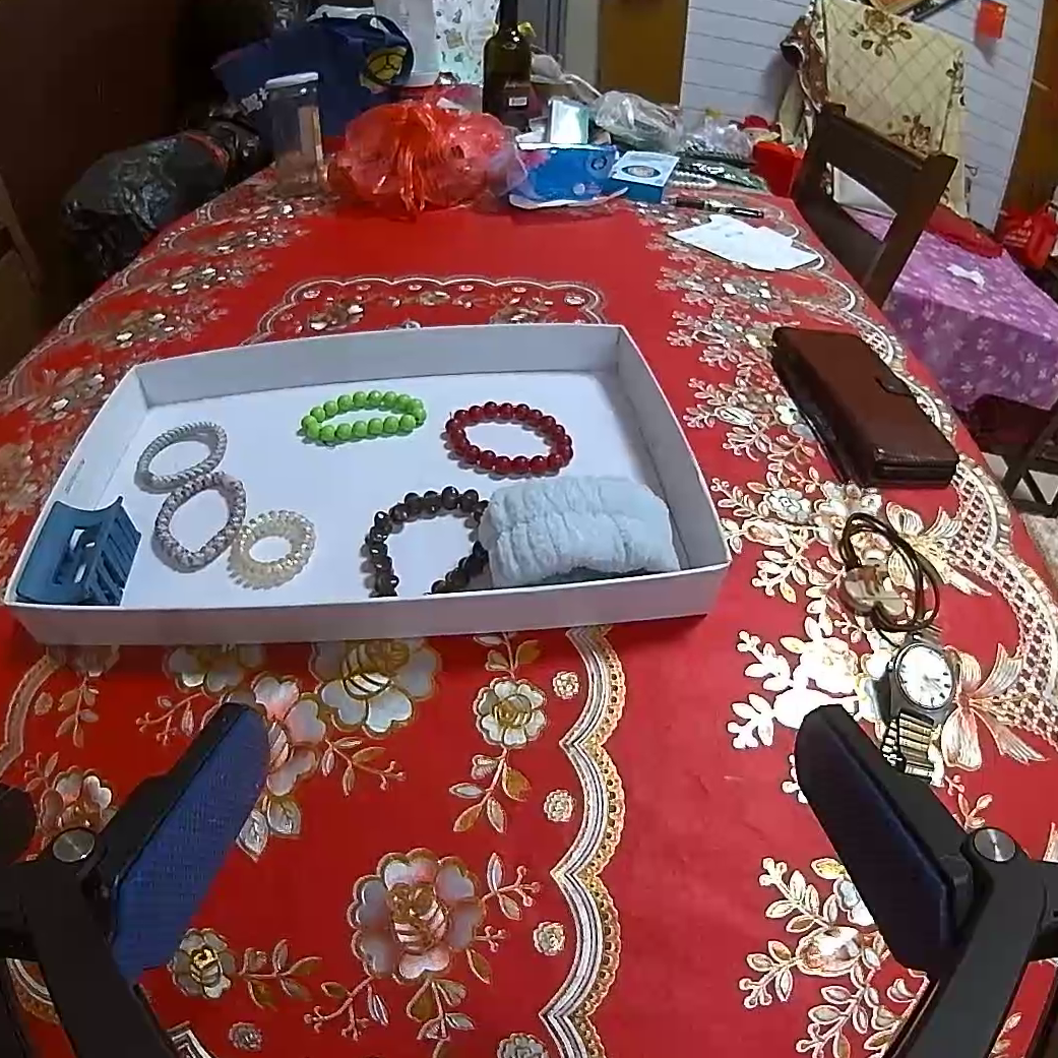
Would a person facing the camera see the pale blue scrunchie to the right of the blue clip? no
Considering only the bottle at (x=508, y=55) and the watch, is the bottle at (x=508, y=55) in the foreground or the background? the background
Would you be wrong to say the blue clip is in neither the centre nor the left of the picture? yes
Would a hand coming straight in from the right edge of the frame pass the watch's horizontal position before reaching the pale blue scrunchie's? yes
Using clock directions with 12 straight ahead, is the watch nearer 3 o'clock or 9 o'clock for someone behind the camera facing the same way? 3 o'clock
